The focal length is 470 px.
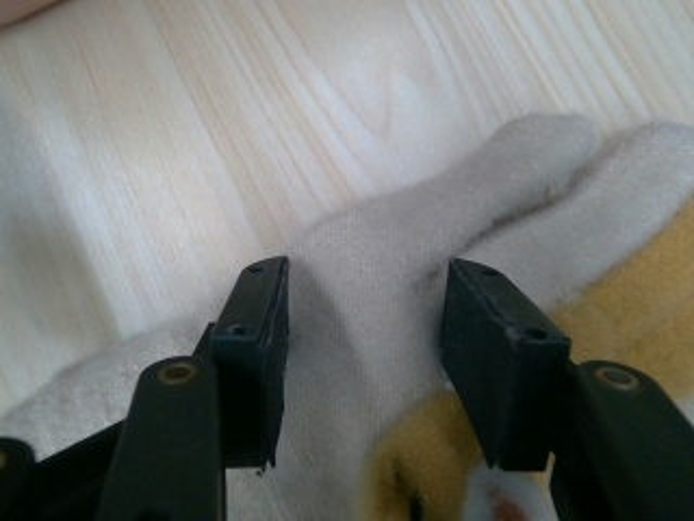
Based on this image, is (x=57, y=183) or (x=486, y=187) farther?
(x=57, y=183)

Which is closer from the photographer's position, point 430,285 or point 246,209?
point 430,285

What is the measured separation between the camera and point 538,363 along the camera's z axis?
2.67 inches

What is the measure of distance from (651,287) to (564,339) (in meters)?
0.048

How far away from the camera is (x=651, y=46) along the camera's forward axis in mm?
158

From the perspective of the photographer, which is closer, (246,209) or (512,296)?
(512,296)

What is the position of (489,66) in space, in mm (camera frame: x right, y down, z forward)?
(45, -62, 153)

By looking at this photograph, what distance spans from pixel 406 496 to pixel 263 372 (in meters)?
0.044

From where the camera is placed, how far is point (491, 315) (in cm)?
7.6

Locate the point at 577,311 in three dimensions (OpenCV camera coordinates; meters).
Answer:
(0.049, 0.011, 0.103)

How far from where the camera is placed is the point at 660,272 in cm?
10.2

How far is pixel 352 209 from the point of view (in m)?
0.140

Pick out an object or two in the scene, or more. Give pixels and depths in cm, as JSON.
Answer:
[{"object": "cream glove", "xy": [382, 272], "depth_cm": 10.4}]

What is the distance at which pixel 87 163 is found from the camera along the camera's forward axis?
0.138 meters

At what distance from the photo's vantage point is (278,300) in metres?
0.084

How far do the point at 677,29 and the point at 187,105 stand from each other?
16.1 centimetres

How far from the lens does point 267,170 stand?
14.2 centimetres

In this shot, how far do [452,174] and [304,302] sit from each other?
0.056 metres
